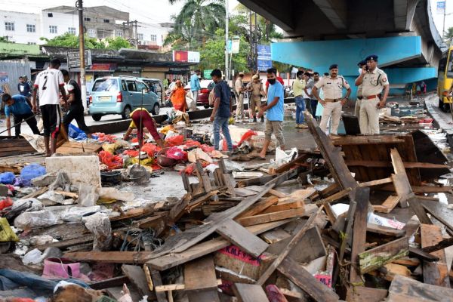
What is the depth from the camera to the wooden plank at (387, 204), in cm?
562.9
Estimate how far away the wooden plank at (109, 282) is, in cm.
348.2
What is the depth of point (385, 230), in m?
4.168
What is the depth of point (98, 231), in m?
4.301
